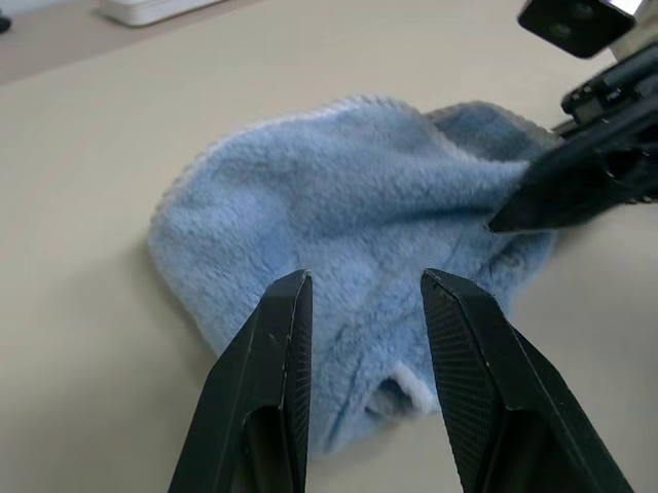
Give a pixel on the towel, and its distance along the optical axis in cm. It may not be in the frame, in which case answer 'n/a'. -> (350, 205), 15.7 cm
